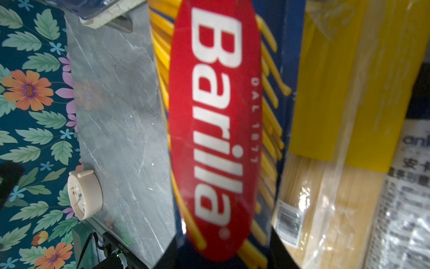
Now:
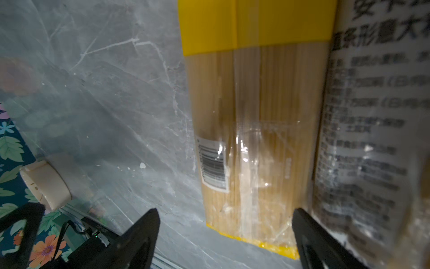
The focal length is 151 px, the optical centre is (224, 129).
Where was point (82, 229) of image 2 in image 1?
[101, 244]
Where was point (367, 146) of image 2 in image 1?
[411, 241]
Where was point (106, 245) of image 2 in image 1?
[124, 267]
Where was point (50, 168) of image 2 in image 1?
[95, 177]
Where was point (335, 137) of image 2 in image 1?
[388, 228]
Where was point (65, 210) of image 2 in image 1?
[86, 220]
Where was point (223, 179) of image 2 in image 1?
[295, 237]
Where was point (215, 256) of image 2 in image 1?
out of view
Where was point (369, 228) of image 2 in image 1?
out of view
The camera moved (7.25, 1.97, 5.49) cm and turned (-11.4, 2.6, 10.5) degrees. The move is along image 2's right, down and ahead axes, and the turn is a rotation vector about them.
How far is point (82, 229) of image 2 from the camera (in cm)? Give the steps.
Same point in image 1: (101, 244)
Lens distortion: small, but non-square pixels can throw off triangulation
Estimated depth ≈ 42.2 cm
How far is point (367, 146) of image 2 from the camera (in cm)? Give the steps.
Same point in image 1: (411, 241)
Lens distortion: small, but non-square pixels can throw off triangulation
Estimated depth ≈ 6.8 cm
